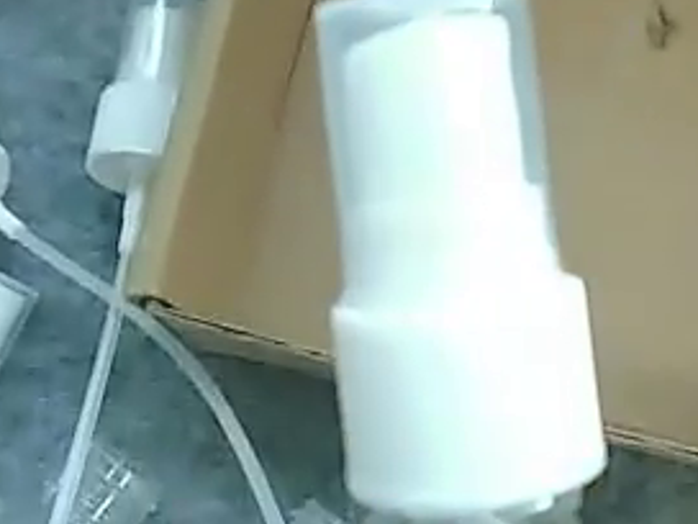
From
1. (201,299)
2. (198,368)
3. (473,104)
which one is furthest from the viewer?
(198,368)

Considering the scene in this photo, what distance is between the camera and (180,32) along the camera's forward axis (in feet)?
0.846

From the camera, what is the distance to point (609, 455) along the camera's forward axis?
23.4cm

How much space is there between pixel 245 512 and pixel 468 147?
16.8cm

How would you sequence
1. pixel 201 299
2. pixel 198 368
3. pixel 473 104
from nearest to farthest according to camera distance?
pixel 473 104, pixel 201 299, pixel 198 368

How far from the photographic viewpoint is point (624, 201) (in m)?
0.246

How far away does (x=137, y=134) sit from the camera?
0.244m

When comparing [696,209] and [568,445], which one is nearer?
[568,445]

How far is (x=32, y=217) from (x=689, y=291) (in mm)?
144

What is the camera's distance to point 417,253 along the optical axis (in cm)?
9.1

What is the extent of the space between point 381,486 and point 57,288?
0.592ft

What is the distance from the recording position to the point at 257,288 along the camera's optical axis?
25.2cm

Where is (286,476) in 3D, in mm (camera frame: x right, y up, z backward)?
(-13, -45, -244)

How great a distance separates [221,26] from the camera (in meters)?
0.224

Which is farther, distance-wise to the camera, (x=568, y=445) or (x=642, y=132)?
(x=642, y=132)

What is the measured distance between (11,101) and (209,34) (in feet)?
0.232

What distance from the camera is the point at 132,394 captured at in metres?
0.254

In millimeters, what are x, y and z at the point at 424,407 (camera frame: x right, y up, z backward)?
(6, -11, -91)

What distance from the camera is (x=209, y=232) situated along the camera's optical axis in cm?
23.1

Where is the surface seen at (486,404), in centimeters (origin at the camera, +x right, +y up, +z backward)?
(1.1, -1.1, -9.0)

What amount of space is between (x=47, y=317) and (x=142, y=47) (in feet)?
0.200

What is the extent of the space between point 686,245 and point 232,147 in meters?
0.096
